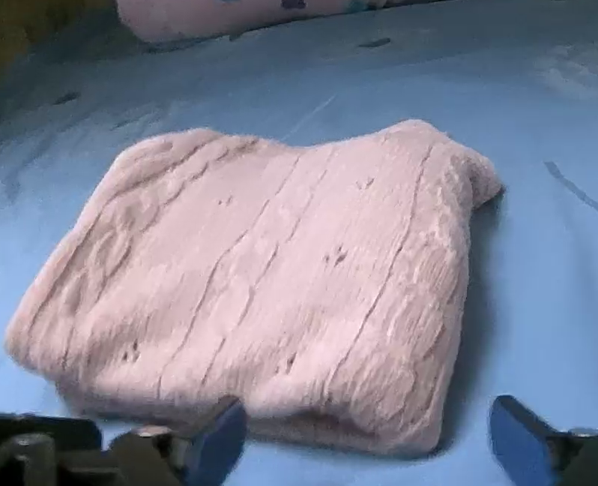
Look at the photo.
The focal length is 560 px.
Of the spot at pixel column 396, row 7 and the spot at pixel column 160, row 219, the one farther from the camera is the spot at pixel column 396, row 7.
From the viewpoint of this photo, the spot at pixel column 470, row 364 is 211mm away.
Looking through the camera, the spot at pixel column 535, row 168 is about 340mm away.
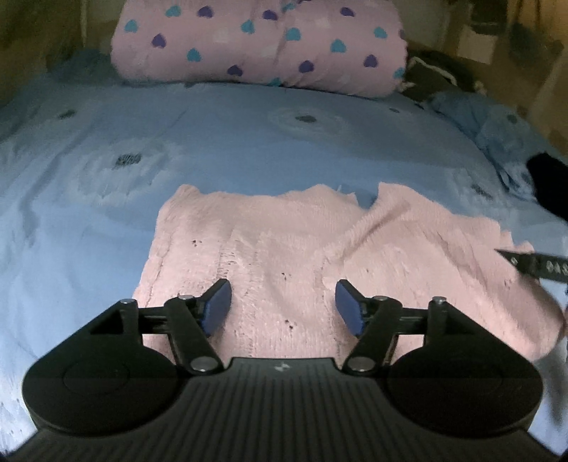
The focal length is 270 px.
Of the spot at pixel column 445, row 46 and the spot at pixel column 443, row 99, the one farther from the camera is the spot at pixel column 445, row 46.
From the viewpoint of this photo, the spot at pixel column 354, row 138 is 490mm away.
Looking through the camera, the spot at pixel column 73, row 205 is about 253mm away.
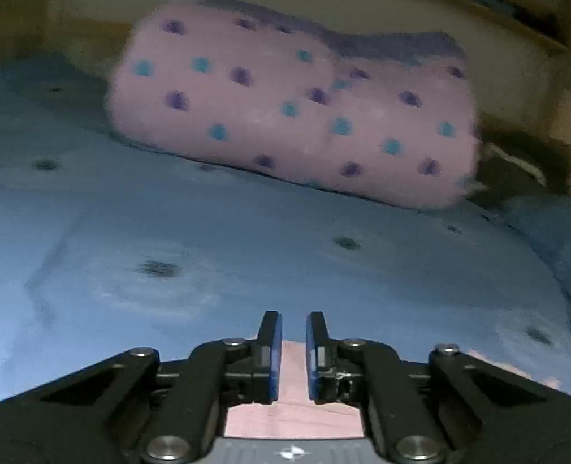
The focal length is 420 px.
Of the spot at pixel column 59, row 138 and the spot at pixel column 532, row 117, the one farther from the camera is the spot at pixel column 532, row 117.
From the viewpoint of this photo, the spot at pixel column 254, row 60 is 884mm away.
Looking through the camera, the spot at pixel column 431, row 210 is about 1049mm away.
